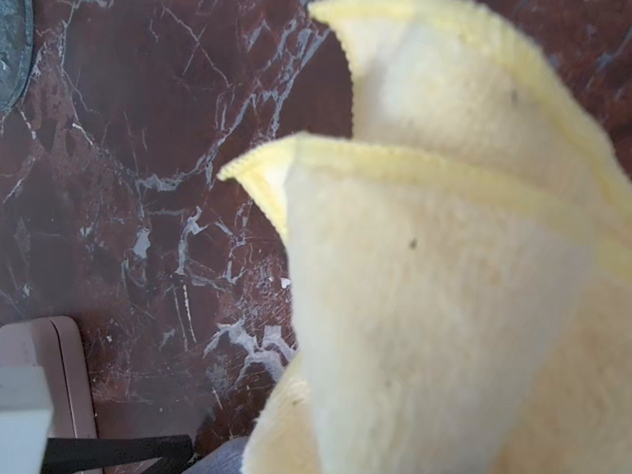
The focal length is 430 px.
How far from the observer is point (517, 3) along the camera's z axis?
0.141 metres

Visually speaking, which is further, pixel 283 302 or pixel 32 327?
pixel 32 327

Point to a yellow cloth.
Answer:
(480, 309)

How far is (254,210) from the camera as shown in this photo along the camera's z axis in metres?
0.225

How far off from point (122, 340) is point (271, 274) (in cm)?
14.8

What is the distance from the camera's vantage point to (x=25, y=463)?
0.156 metres

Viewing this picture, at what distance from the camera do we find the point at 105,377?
330 mm

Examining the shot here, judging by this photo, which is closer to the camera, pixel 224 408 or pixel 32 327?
pixel 224 408

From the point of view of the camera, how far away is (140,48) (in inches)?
10.84

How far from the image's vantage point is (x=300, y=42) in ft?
0.659

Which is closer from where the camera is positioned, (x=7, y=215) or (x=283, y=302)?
(x=283, y=302)

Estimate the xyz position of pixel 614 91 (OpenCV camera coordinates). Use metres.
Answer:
(0.094, -0.043, 0.124)

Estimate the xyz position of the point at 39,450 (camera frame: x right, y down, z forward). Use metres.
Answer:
(-0.091, 0.068, 0.157)

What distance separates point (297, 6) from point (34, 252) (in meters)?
0.301

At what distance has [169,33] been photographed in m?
0.258

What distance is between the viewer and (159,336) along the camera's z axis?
0.285 meters

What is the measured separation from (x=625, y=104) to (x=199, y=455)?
274 millimetres

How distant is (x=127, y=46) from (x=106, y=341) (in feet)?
0.599
